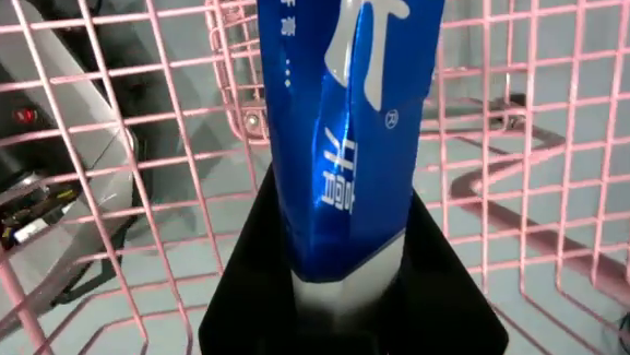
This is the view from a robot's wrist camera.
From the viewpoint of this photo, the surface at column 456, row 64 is 29.4 in away.
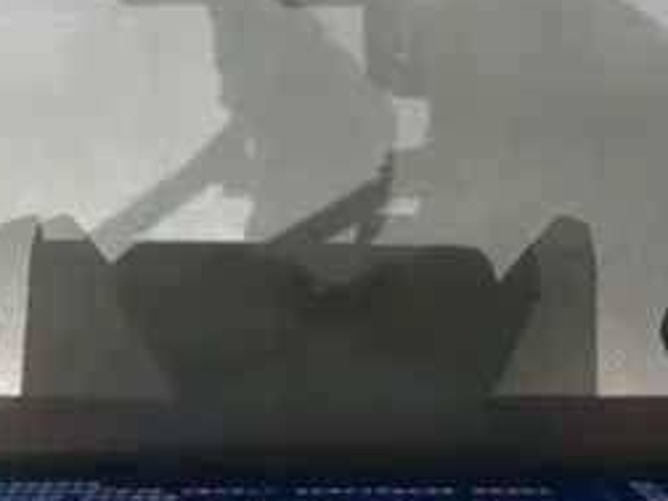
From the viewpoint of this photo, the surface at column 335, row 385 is 6.3 in away.
